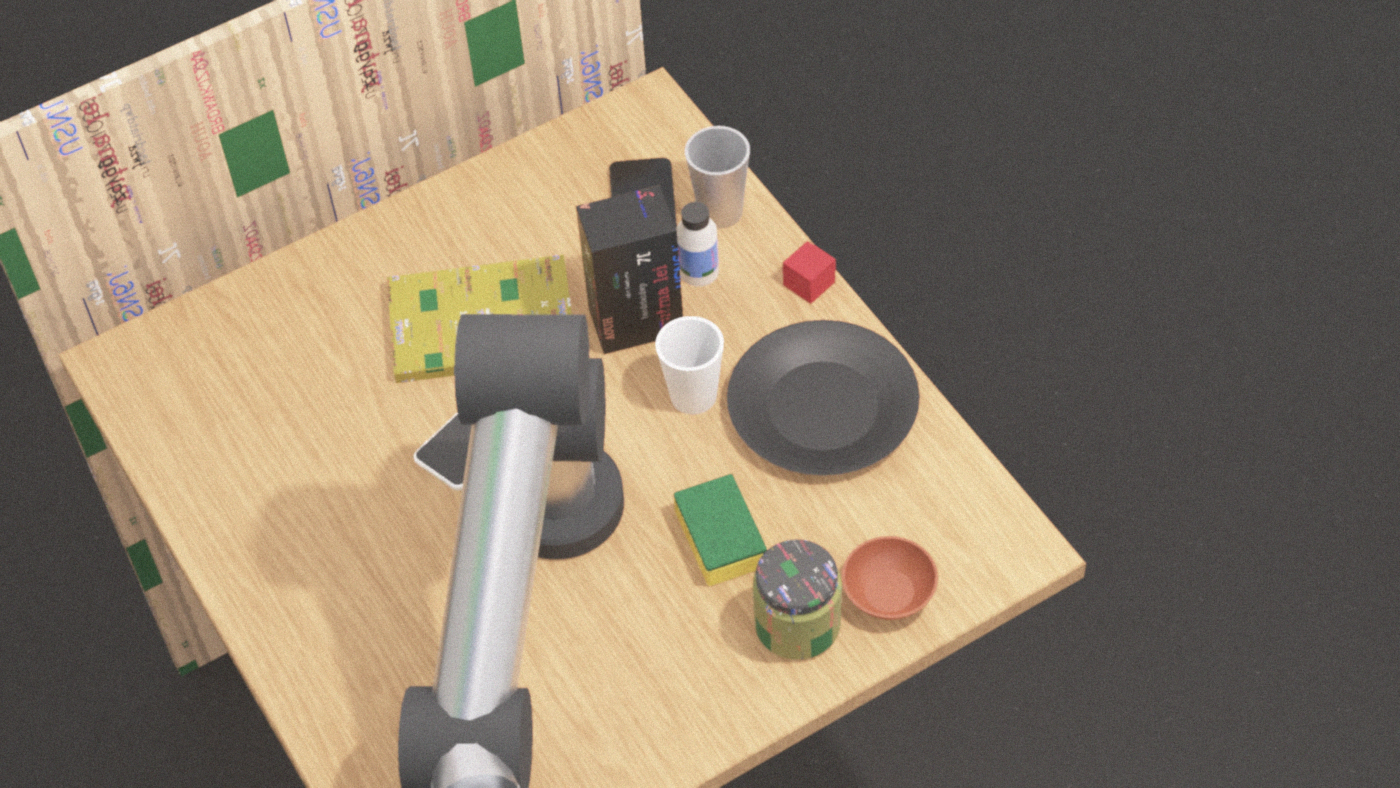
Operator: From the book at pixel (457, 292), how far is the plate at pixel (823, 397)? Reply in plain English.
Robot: Roughly 42 cm.
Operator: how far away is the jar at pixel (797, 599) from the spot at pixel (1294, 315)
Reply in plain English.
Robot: Straight line: 155 cm.
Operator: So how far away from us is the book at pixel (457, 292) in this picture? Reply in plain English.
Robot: I'd estimate 264 cm.
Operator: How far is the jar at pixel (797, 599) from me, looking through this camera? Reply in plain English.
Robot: 230 cm or so.
